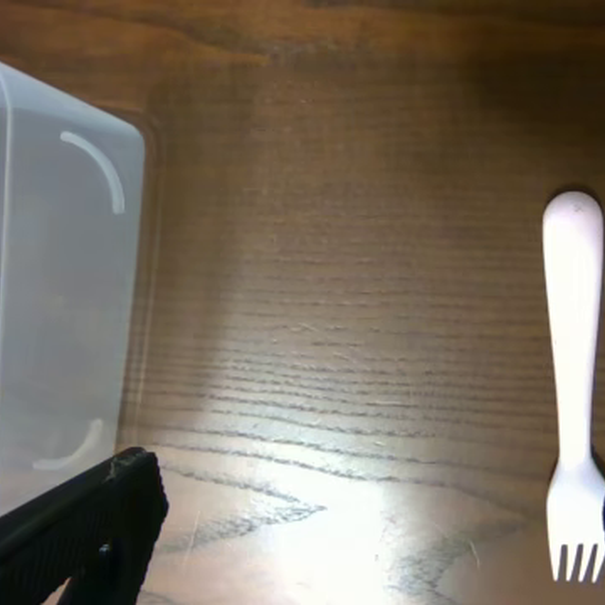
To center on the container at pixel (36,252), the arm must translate left.
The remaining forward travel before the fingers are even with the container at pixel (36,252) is 0.108 m.
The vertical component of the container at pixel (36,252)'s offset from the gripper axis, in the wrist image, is 0.007 m up.
